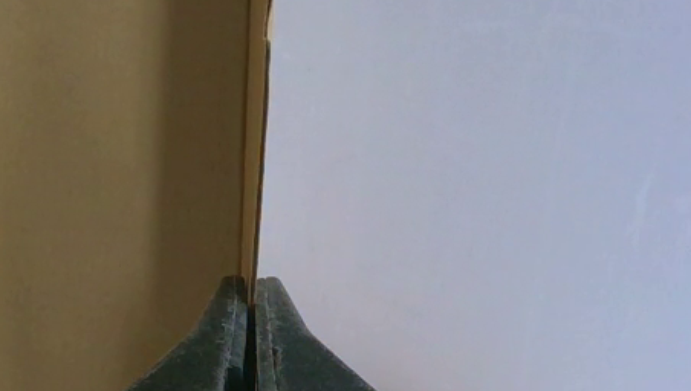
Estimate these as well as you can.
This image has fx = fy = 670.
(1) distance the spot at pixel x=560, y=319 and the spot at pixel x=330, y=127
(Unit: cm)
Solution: Close to 19.2 centimeters.
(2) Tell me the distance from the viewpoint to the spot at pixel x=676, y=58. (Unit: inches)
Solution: Roughly 14.8 inches from the viewpoint.
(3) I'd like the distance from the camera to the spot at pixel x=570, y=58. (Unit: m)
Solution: Its depth is about 0.396 meters.
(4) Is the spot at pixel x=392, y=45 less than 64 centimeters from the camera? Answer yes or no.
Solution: yes
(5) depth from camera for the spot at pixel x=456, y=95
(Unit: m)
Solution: Depth: 0.426 meters.
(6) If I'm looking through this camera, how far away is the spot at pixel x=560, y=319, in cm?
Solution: 41.9 centimeters.
